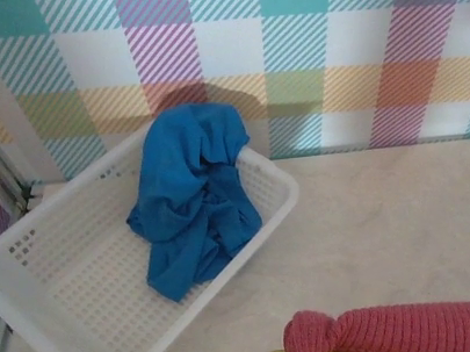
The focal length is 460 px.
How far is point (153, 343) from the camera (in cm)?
58.4
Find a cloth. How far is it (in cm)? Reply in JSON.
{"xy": [196, 216], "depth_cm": 64.0}
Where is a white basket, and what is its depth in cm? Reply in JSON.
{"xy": [63, 274], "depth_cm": 63.2}
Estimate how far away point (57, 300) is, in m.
0.61
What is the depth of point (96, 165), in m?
0.63
